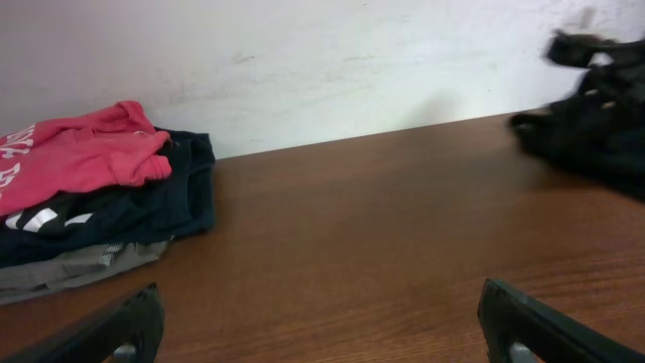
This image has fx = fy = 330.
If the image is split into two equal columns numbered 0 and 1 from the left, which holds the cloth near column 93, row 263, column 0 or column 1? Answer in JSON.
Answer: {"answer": "column 0"}
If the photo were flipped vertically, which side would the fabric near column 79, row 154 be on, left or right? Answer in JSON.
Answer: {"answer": "left"}
